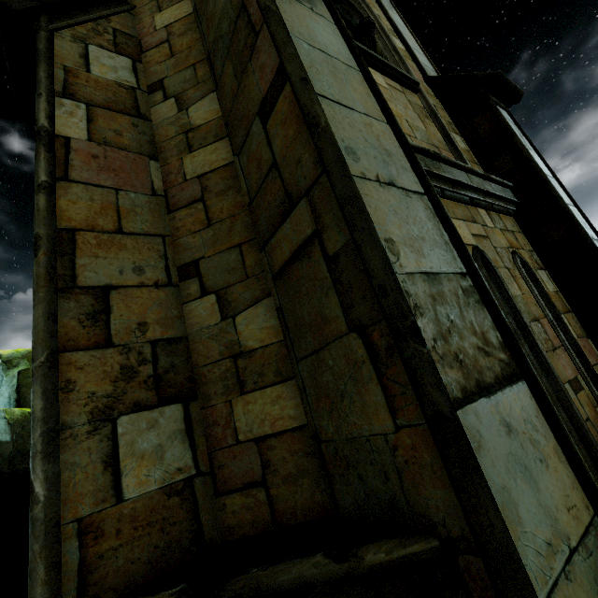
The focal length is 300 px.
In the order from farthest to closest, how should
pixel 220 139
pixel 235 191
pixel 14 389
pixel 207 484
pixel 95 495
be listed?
pixel 14 389
pixel 220 139
pixel 235 191
pixel 207 484
pixel 95 495

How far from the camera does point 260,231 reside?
2.10m

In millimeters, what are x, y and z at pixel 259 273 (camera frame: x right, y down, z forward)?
(-275, -178, 2068)

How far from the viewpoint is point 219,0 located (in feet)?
8.22

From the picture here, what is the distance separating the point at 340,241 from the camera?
1435mm

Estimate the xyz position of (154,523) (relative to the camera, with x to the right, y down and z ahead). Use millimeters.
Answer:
(-750, 1168, 1554)

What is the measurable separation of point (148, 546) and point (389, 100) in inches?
191

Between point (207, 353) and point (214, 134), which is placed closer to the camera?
point (207, 353)

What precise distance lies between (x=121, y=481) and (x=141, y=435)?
22 cm

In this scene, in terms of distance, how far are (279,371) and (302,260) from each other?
0.70 metres

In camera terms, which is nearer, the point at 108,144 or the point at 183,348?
the point at 183,348

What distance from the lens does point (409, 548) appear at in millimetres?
1099

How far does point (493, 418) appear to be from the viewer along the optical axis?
3.79ft

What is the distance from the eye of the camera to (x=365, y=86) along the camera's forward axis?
2053mm

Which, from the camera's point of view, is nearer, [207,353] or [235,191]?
[207,353]

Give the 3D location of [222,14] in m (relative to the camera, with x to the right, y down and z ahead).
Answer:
(-0.63, -2.34, 2.46)

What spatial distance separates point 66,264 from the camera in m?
1.87

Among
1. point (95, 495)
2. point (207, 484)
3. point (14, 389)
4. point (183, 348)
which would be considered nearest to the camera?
point (95, 495)

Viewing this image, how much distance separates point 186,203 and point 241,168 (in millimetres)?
524

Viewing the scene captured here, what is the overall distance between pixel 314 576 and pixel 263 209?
1922 mm

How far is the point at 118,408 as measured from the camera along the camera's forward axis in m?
1.69

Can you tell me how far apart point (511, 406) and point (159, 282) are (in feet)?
7.06

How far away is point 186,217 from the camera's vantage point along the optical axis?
235 cm
